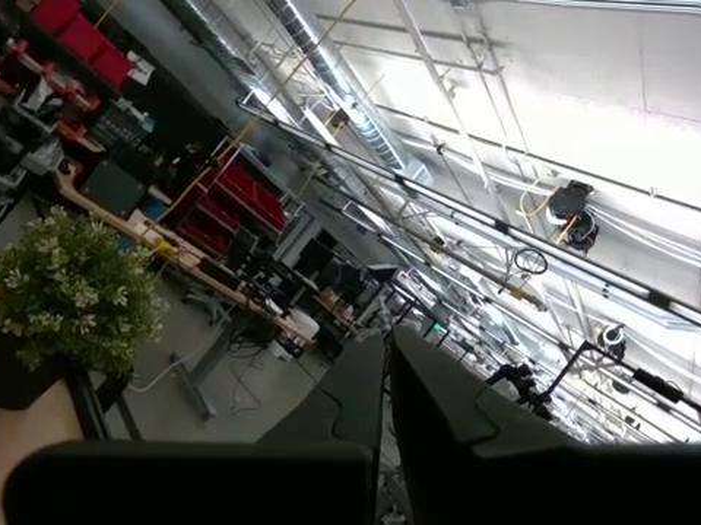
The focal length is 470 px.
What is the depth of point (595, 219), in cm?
394.3
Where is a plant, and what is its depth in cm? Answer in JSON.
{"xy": [78, 304], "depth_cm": 43.9}
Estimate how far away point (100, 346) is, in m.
0.463
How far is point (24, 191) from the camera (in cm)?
189.2
